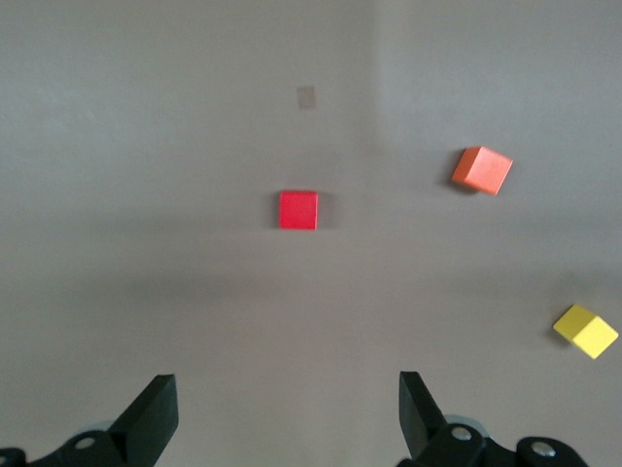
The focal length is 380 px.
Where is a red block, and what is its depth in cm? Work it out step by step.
Pixel: (298, 204)
Edges: (299, 191), (299, 229)
Apparent size = 229 - 191 = 38 px
Real size: about 5.0 cm
Depth = focal length * real size / apparent size = 380 * 5.0 / 38 = 50.0 cm
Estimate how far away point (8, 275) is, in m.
0.553
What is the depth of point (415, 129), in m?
0.523
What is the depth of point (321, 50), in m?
0.499
